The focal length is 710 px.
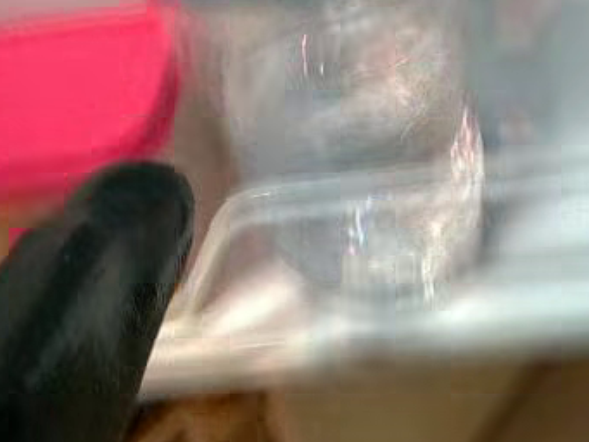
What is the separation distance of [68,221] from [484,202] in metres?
0.135

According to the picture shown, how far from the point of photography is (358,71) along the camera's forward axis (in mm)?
136

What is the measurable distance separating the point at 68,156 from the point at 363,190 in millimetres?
65

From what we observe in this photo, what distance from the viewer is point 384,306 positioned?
0.190 m

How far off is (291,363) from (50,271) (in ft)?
0.428

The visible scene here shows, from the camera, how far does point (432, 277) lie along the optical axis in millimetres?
187

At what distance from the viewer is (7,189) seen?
0.512ft

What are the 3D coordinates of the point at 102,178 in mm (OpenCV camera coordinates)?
(-24, -6, 92)

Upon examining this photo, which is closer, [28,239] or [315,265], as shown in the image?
[28,239]

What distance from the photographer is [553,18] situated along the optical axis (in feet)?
0.590

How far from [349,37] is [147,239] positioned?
6.2 cm

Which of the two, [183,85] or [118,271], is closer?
[118,271]

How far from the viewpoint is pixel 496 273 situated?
7.38 inches

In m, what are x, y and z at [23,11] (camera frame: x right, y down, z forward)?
(-0.072, -0.056, 0.189)

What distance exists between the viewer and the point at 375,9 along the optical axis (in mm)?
127

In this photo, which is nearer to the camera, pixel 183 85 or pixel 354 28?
pixel 354 28

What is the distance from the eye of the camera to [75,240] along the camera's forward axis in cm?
7.5
